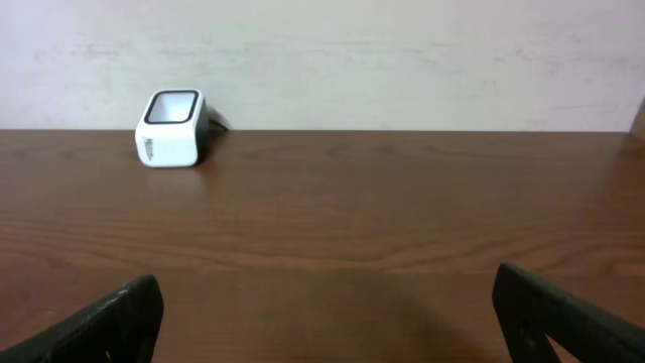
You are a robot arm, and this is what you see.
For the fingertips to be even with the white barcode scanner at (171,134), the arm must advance 379 mm.
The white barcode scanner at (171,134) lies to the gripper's left.
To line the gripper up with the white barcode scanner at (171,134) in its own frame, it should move 215 mm left and 64 mm down.
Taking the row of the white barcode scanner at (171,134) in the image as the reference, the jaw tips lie below it.
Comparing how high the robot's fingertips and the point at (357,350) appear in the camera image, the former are higher.
